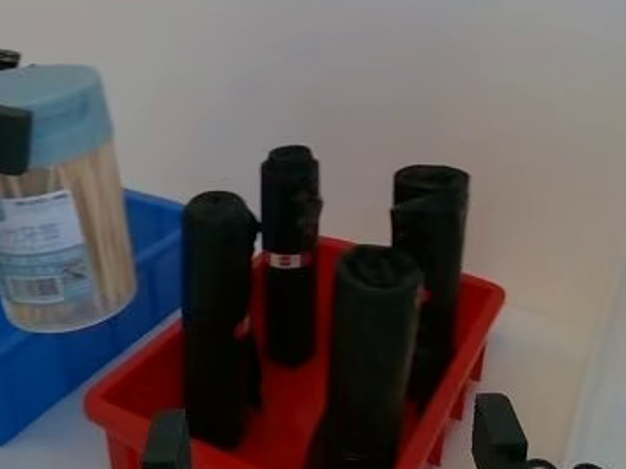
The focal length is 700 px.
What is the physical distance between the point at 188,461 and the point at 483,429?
66 millimetres

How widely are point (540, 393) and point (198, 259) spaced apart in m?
0.278

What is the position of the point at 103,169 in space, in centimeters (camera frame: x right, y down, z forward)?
(-6.8, -2.1, 22.4)

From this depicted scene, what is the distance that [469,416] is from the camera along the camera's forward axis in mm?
477

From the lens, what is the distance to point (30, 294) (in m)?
0.226

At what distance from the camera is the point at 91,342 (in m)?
0.488

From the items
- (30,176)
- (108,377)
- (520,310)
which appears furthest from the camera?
(520,310)

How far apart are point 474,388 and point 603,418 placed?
8.8 centimetres

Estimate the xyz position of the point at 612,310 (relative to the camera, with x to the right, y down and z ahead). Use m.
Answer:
(0.187, 0.047, 0.435)

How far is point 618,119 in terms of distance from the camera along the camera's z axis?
50.0 cm

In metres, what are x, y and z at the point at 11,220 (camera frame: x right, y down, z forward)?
(-0.093, -0.004, 0.213)

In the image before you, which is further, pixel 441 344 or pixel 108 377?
pixel 441 344

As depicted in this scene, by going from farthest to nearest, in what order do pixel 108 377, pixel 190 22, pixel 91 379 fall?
pixel 190 22 → pixel 91 379 → pixel 108 377

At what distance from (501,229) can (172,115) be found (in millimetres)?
344

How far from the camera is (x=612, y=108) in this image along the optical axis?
1.637ft

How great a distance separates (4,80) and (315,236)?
27.7cm

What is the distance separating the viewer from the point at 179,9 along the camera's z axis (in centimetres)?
64.8

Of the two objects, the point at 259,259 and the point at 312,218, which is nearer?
the point at 312,218

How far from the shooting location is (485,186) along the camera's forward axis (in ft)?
1.880

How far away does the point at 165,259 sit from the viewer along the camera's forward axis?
1.752 feet

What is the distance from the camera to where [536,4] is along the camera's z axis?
495 millimetres

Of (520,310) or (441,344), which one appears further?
(520,310)

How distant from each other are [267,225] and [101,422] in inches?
6.52
